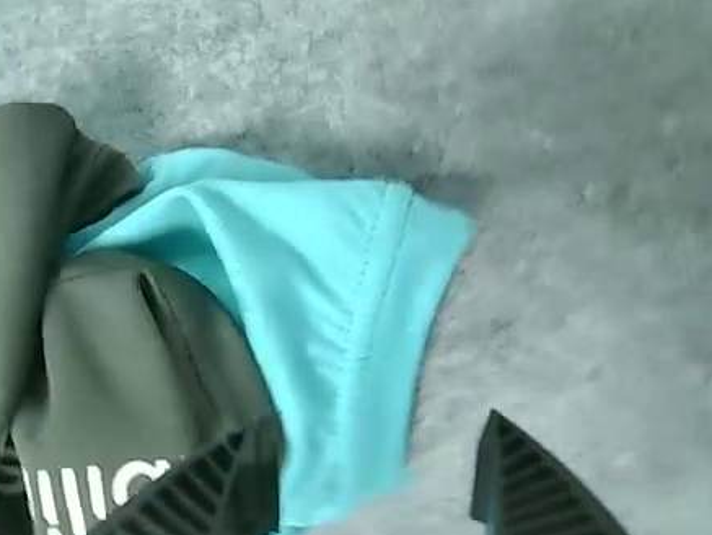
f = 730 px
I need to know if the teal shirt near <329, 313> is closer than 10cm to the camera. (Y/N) N.
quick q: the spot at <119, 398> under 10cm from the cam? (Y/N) N.
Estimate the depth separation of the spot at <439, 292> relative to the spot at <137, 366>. 3.2cm.
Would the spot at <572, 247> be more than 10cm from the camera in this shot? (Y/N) Y.
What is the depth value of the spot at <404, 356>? 21.5cm.
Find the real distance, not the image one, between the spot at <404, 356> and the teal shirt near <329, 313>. 2.8cm.
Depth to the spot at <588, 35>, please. 22.8cm.
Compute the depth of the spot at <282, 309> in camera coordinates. 19.6cm.
